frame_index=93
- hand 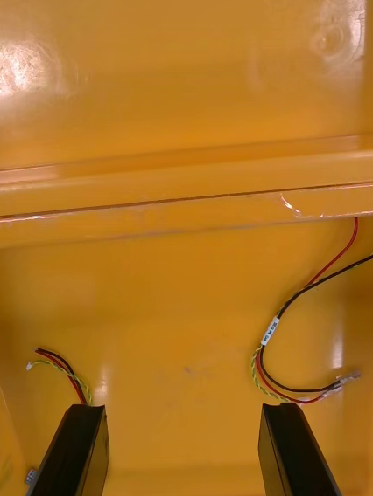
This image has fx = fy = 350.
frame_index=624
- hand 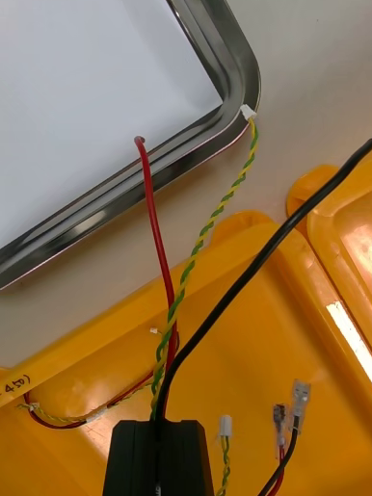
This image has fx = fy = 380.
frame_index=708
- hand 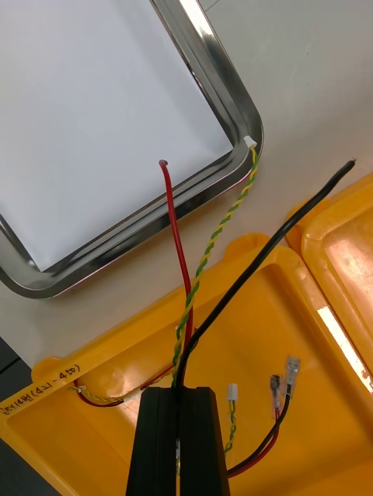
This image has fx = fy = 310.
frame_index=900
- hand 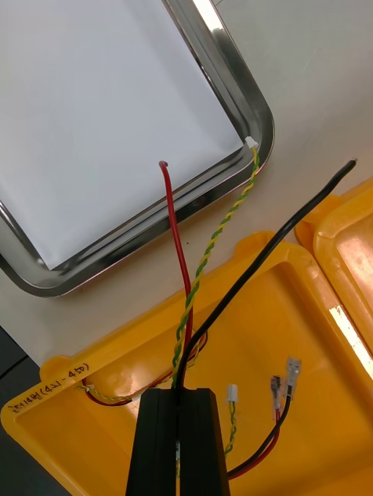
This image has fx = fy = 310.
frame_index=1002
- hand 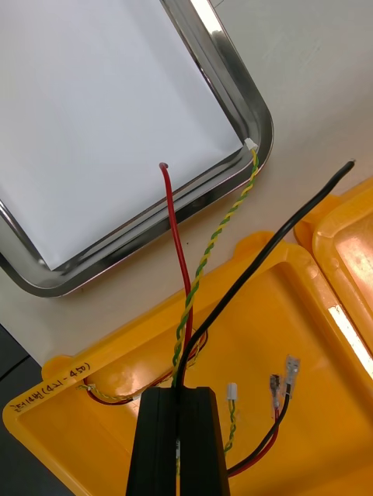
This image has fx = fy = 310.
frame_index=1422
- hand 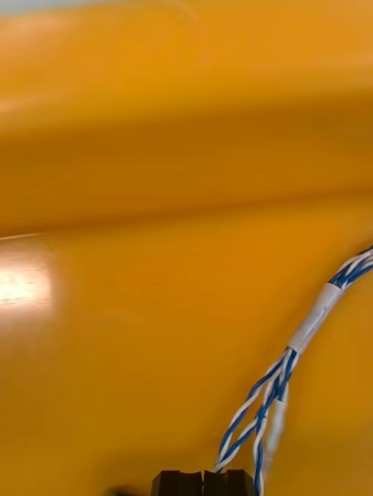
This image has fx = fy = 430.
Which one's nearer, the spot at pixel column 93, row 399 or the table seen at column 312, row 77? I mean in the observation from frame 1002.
The table seen at column 312, row 77.
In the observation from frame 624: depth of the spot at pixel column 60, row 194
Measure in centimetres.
27.0 cm.
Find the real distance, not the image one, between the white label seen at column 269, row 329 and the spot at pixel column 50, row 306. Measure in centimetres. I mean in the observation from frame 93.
16.3 cm.
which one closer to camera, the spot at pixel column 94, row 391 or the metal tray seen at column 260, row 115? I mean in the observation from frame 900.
The metal tray seen at column 260, row 115.
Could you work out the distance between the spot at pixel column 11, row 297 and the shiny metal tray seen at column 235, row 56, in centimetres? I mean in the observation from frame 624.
24.1 cm.
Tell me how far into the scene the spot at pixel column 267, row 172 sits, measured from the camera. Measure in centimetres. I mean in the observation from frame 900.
26.8 cm.
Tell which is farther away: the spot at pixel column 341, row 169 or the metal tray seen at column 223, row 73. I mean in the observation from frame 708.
The spot at pixel column 341, row 169.
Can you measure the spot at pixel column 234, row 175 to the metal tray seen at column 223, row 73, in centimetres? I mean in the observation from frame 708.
7.3 cm.
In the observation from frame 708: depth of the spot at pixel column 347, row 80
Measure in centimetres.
24.5 cm.
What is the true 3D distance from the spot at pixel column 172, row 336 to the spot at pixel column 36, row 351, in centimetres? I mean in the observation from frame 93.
10.7 cm.
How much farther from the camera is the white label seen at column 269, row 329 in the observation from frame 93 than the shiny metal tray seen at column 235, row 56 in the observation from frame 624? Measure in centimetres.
3.5 cm.
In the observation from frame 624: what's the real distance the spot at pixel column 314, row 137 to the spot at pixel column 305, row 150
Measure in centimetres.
1.0 cm.
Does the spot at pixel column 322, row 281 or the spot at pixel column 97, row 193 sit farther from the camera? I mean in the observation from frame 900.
The spot at pixel column 97, row 193.
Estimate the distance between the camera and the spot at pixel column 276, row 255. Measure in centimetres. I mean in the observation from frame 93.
24.2 cm.
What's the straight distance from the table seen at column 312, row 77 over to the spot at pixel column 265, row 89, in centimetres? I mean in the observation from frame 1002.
3.7 cm.
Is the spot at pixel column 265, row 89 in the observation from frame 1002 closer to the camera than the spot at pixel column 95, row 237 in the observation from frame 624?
Yes.
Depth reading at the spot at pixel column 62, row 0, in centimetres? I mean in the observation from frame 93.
19.3 cm.
